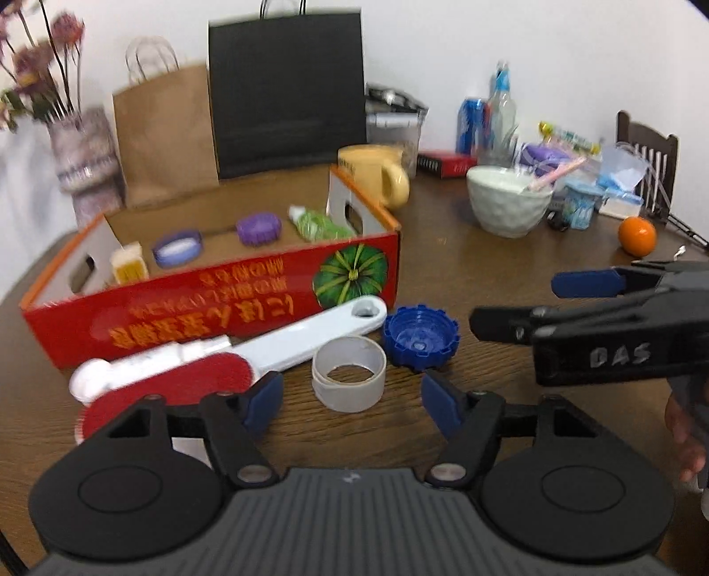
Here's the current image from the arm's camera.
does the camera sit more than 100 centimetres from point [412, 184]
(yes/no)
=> No.
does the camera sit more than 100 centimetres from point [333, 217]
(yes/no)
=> No.
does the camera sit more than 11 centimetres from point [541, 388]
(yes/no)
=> Yes.
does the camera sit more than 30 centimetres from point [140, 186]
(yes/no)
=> Yes.
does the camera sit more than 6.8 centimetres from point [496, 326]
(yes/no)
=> Yes.
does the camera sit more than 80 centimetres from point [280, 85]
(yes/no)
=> No.
